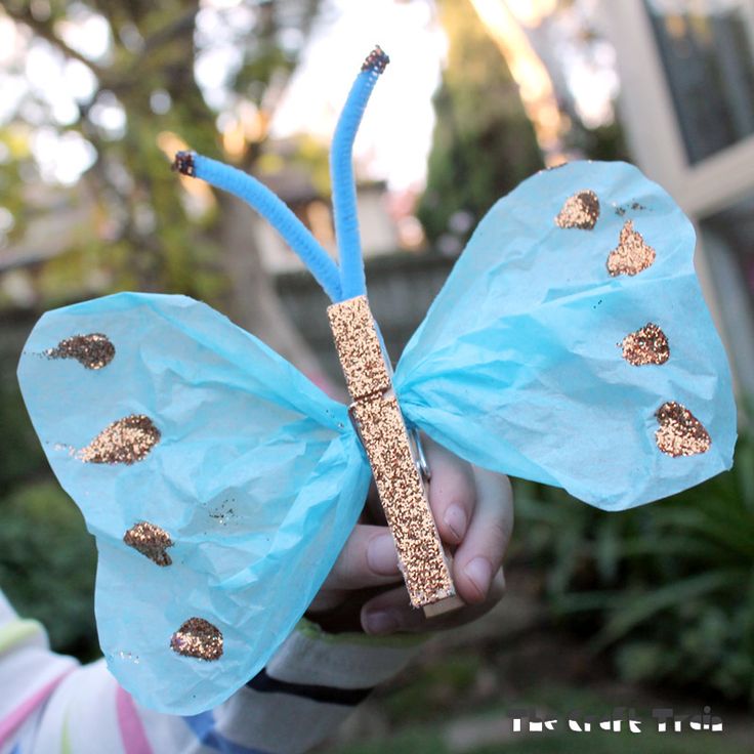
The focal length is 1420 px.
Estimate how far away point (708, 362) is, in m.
0.32
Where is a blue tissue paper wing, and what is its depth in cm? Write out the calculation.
Position in the image: (197, 487)
Endpoints: (141, 296), (249, 677)
Size in pixels = √((249 − 141)² + (677 − 296)²) = 396 px
Physical size ≈ 9.2 cm
Depth = focal length × physical size ÷ size in pixels = 1420 × 9.2 ÷ 396 = 33.0 cm
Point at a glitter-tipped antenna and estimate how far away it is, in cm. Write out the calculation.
Position in the image: (346, 175)
Endpoints: (342, 298), (377, 46)
Size in pixels = √((377 − 342)² + (298 − 46)²) = 254 px
Physical size ≈ 5.9 cm
Depth = focal length × physical size ÷ size in pixels = 1420 × 5.9 ÷ 254 = 33.0 cm
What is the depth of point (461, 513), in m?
0.32
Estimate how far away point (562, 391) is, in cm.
32.3
